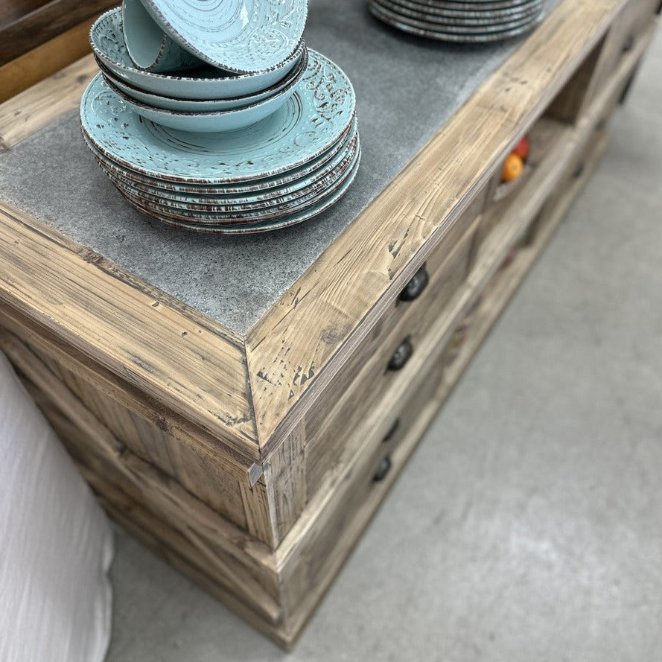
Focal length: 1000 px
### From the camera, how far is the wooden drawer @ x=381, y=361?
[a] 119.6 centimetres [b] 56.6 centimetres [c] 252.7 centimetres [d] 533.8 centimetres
a

